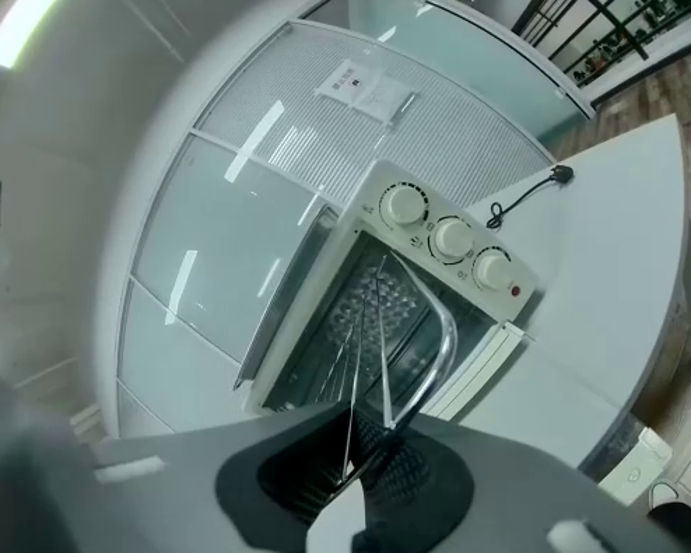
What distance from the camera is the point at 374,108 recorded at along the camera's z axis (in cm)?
98.4

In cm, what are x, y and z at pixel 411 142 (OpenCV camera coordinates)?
(33.5, -70.2, 98.3)

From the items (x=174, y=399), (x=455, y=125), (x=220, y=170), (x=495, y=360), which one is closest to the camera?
(x=495, y=360)

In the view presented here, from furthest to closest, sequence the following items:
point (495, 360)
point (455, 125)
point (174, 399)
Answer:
point (174, 399), point (455, 125), point (495, 360)

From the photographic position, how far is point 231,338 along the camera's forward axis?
113.3cm

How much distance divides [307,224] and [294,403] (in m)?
0.87

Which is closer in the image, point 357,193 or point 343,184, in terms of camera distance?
point 357,193

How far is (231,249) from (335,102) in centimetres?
98.1

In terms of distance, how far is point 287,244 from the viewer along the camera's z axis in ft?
3.50

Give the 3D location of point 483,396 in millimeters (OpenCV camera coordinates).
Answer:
(175, 149, 211)

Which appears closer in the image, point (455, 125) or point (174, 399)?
point (455, 125)

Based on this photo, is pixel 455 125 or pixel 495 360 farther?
pixel 455 125

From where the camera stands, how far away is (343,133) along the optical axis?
100.7cm

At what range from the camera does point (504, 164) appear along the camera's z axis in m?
0.95

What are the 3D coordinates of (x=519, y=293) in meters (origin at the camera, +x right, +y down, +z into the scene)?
(0.210, 0.016, 0.209)

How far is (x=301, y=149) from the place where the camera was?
102.9 centimetres

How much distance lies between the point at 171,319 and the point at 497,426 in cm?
165.8

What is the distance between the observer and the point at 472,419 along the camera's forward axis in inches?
7.98

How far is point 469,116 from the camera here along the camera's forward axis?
0.95 meters

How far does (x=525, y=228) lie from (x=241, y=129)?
1.41 m

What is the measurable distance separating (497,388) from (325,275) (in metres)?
0.25

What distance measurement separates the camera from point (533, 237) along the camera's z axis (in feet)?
0.94

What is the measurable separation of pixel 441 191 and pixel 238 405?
69.15 inches
